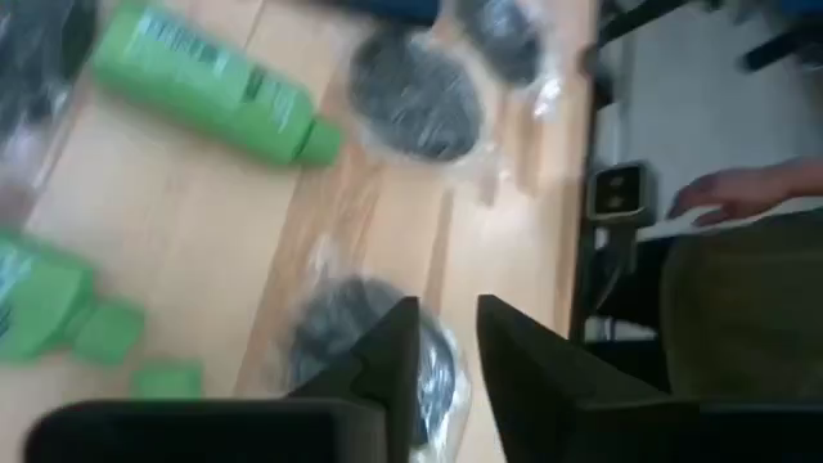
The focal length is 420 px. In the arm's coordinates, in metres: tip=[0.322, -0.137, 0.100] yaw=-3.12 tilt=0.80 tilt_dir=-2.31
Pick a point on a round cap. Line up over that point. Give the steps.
Round cap: at (324, 139)
Where the gripper would land: (299, 314)
Offset right in the picture ~ -0.001 m
Offset up in the picture ~ 0.079 m
Picture right, in the arm's axes = (cos(yaw), sin(yaw)) = (cos(-3.12), sin(-3.12)) = (-1.000, -0.022)
Picture up, in the arm's axes = (-sin(yaw), cos(yaw)) = (0.022, -1.000)
Move = offset right * picture right + offset up * picture up = -0.001 * (-1.000, -0.022) + 0.079 * (0.022, -1.000) = (0.003, -0.079) m
New position = tip + move = (0.322, -0.137) + (0.003, -0.079) = (0.325, -0.216) m
Length of the move = sqrt(0.003**2 + (-0.079)**2) = 0.079 m
Lined up before the move (within 0.02 m)? 0.079 >= 0.02, so no
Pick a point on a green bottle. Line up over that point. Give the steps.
Green bottle: at (178, 71)
Where the gripper would land: (299, 314)
Offset right in the picture ~ -0.063 m
Offset up in the picture ~ 0.090 m
Picture right, in the arm's axes = (cos(yaw), sin(yaw)) = (cos(-3.12), sin(-3.12)) = (-1.000, -0.022)
Picture up, in the arm's axes = (-sin(yaw), cos(yaw)) = (0.022, -1.000)
Move = offset right * picture right + offset up * picture up = -0.063 * (-1.000, -0.022) + 0.090 * (0.022, -1.000) = (0.065, -0.089) m
New position = tip + move = (0.322, -0.137) + (0.065, -0.089) = (0.387, -0.226) m
Length of the move = sqrt(0.065**2 + (-0.089)**2) = 0.110 m
Lined up before the move (within 0.02 m)? 0.110 >= 0.02, so no
